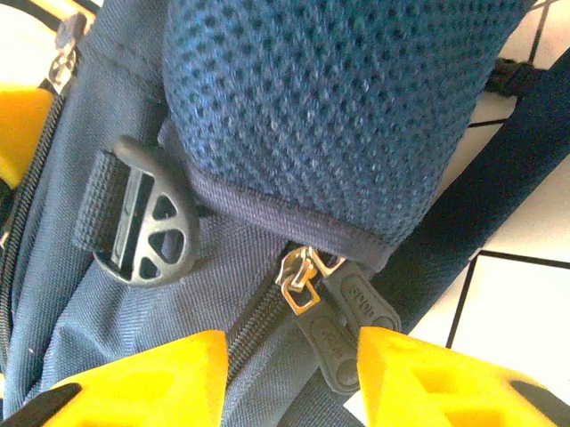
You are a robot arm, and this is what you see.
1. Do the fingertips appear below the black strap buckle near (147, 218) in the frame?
Yes.
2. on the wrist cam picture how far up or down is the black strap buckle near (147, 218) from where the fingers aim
Nudge it 1.4 in up.
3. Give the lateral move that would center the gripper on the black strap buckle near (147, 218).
About 1.3 in left, I think.
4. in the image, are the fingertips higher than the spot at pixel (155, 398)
Yes.
